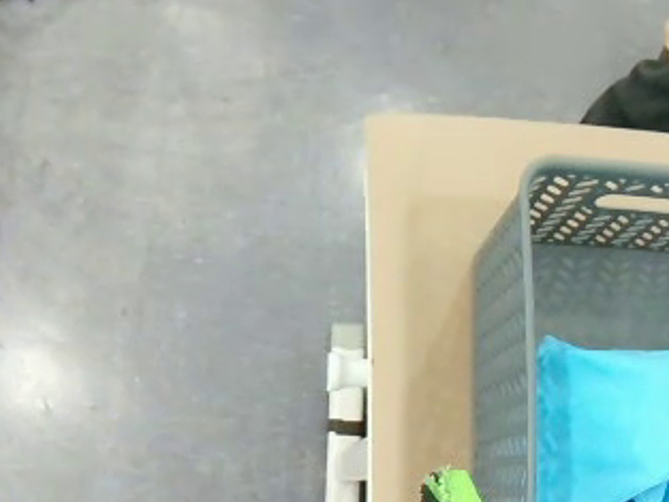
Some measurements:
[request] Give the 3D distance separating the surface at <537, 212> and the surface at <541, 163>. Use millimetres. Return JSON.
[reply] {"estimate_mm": 74}
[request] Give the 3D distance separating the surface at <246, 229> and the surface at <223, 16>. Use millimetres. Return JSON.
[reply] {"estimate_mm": 478}
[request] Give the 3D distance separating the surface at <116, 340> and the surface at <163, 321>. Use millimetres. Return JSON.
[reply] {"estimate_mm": 92}
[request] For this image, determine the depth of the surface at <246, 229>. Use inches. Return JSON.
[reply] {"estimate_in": 56.6}
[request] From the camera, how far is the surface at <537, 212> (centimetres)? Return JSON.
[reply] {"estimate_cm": 50.0}
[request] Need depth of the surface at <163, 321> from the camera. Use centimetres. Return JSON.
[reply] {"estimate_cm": 136.9}
